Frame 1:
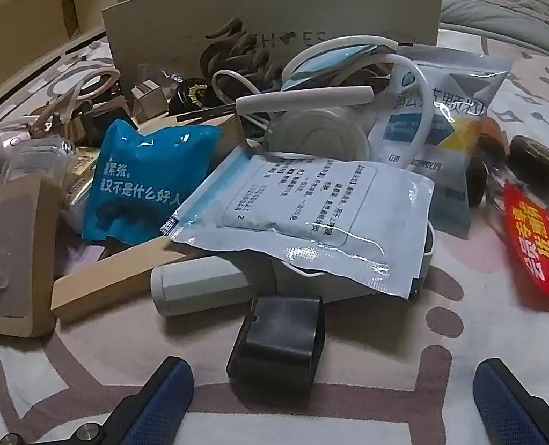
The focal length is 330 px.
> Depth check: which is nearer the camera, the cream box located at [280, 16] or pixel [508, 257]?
Pixel [508, 257].
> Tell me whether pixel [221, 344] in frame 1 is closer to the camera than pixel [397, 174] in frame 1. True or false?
True.
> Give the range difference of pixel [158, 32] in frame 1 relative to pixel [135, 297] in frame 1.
0.128 m.
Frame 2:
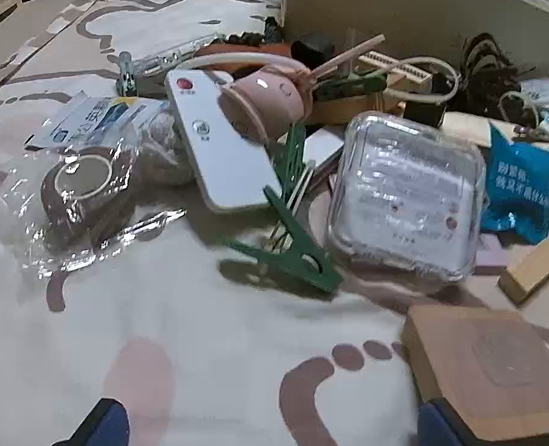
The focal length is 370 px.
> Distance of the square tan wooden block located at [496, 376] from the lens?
0.110 m.
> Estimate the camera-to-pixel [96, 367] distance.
0.119 m.
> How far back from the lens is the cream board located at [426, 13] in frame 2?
0.264 m.
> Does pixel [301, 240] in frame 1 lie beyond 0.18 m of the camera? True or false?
False.
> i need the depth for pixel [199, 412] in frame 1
0.090 m.
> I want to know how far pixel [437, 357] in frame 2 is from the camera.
0.121 m.
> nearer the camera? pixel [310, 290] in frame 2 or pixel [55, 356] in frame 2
Pixel [55, 356] in frame 2.
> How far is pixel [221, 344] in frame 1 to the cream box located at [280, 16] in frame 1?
0.246 m.
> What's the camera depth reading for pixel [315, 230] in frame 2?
0.183 m.
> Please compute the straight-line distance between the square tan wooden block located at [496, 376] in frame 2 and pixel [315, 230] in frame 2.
0.108 m.
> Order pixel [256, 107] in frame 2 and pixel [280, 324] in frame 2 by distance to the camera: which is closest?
Pixel [280, 324] in frame 2.
